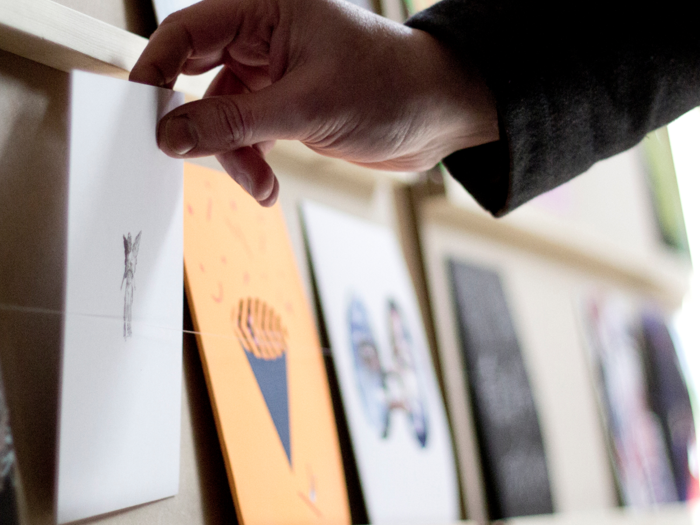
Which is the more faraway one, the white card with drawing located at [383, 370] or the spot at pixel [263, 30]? The white card with drawing located at [383, 370].
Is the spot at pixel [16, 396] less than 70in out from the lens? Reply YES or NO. YES.
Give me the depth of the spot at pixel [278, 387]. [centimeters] 94.5cm.
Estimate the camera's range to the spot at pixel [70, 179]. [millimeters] 791mm.
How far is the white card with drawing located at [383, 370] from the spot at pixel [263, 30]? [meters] 0.305m.
